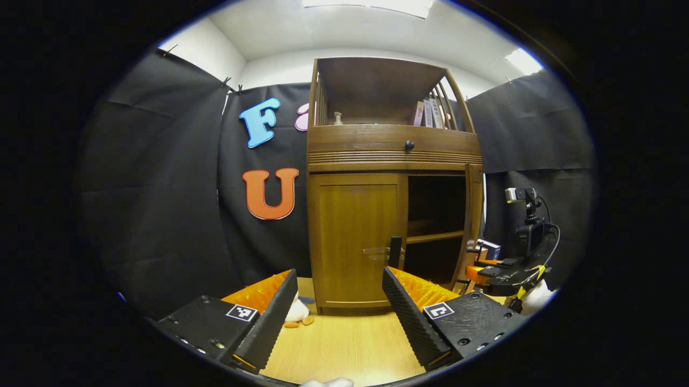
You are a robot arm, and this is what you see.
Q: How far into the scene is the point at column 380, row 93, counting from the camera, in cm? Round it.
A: 68 centimetres
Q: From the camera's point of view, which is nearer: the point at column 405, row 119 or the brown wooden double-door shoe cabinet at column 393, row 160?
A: the brown wooden double-door shoe cabinet at column 393, row 160
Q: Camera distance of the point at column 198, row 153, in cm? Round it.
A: 59 centimetres
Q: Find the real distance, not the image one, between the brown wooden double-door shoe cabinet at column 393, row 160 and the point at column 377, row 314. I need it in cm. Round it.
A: 64 centimetres
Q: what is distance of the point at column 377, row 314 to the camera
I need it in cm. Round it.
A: 52 centimetres
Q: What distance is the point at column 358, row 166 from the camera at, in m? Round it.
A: 0.43 metres
